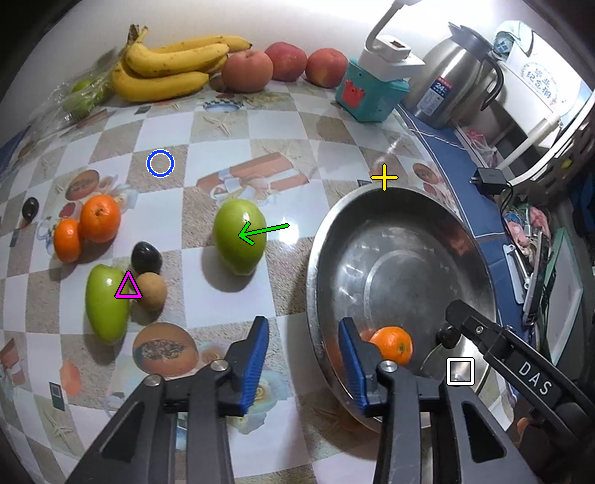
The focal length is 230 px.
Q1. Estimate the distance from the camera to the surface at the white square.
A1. Roughly 17.9 cm.

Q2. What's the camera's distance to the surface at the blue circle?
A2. That's 18.1 cm.

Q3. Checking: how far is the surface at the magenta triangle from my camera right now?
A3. Somewhere near 14.0 cm.

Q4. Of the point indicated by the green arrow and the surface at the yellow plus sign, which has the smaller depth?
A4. The point indicated by the green arrow is the nearer one.

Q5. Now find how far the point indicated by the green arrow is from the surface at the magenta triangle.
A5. 10.2 cm or so.

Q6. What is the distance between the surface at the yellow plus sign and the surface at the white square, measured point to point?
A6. Straight line: 24.0 cm.

